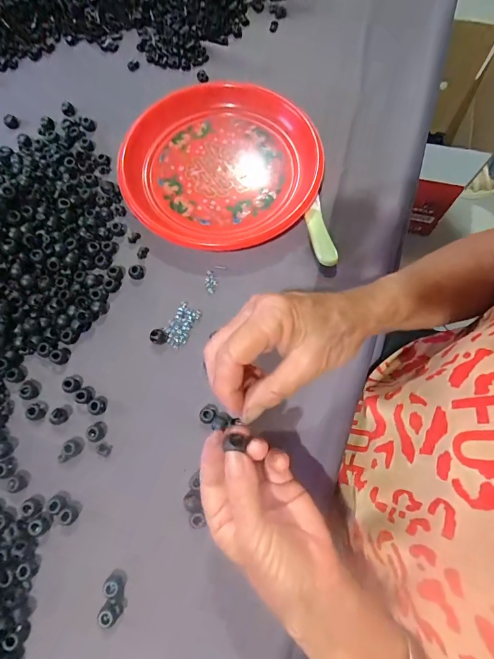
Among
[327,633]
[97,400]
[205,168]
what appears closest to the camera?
[327,633]

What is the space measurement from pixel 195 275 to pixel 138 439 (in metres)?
0.18

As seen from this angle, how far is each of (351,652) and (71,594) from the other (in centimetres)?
23.0

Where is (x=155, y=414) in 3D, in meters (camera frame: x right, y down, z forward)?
(-0.092, 0.087, 0.371)

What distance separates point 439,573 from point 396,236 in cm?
31.5

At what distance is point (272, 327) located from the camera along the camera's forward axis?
0.22 meters

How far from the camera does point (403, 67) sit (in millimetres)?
878

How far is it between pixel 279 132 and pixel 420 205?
1.854 feet

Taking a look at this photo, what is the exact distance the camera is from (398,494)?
0.28m

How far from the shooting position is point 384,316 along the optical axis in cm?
25.4

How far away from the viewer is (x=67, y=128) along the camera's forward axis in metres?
0.45

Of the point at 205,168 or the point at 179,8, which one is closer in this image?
the point at 205,168

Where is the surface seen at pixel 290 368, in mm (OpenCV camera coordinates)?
(28, 25, 233)

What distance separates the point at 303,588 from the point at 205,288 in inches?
10.78

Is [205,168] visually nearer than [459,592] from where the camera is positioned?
No

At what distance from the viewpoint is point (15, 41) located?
49.4 centimetres

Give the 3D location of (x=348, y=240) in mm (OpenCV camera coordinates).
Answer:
(113, -100, 409)

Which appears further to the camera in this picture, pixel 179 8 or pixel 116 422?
pixel 179 8

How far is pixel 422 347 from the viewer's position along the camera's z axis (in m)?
0.39

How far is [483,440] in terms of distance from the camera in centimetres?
21.3

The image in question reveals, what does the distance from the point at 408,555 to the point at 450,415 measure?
0.307 feet

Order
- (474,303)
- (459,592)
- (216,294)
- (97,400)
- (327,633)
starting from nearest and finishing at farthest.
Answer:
(459,592) → (327,633) → (474,303) → (97,400) → (216,294)

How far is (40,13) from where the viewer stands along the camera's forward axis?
49.6 centimetres
